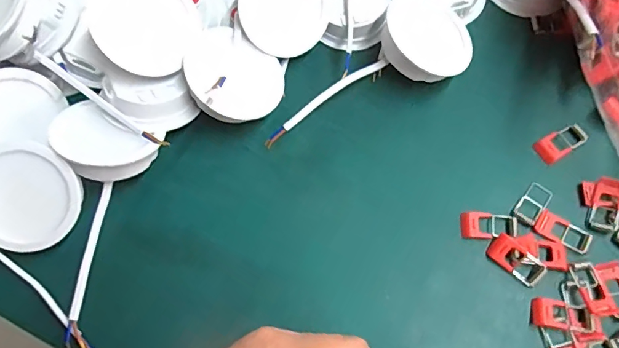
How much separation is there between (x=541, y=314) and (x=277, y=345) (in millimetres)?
181

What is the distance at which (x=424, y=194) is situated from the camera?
12.79 inches

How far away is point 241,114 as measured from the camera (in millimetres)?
329

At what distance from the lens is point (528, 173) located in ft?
1.076

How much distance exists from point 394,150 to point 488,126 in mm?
76

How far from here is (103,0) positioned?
12.08 inches

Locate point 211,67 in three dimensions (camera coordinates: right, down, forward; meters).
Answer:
(-0.069, -0.075, 0.331)

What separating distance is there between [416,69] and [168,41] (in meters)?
0.176

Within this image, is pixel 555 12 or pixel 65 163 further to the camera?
pixel 555 12

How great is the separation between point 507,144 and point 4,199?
0.348m

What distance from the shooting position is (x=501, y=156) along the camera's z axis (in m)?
0.335

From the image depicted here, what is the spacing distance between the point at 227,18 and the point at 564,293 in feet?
1.012

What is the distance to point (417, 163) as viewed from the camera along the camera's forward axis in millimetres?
330

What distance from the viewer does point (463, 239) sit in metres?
0.314

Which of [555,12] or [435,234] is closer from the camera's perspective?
[435,234]

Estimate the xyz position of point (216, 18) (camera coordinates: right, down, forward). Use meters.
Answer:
(-0.070, -0.118, 0.354)

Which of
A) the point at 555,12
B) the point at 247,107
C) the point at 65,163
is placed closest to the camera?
the point at 65,163

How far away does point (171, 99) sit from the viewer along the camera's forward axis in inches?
12.89

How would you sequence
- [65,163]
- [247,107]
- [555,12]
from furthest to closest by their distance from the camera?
1. [555,12]
2. [247,107]
3. [65,163]

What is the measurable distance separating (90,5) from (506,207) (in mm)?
308

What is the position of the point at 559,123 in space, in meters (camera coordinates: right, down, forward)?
(0.187, -0.038, 0.342)

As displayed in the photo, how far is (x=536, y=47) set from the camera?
0.372 meters
